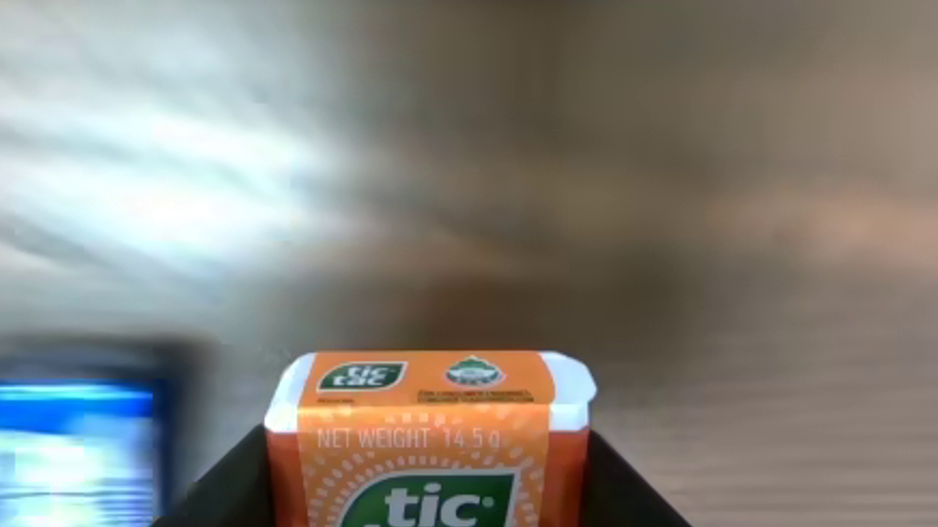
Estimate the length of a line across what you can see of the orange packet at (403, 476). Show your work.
Physical size ≈ 3.4 cm
Opposite edges: (274, 476), (581, 476)
Size in pixels = 581 - 274 = 307 px
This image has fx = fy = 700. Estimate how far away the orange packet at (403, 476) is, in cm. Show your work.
Distance = focal length * physical size / size in pixels = 700 * 3.4 / 307 = 7.8 cm
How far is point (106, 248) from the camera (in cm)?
13.9
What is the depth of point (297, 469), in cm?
7.7
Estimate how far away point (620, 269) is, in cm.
14.7
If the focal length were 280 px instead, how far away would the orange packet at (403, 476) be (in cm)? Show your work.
Distance = focal length * physical size / size in pixels = 280 * 3.4 / 307 = 3.1 cm
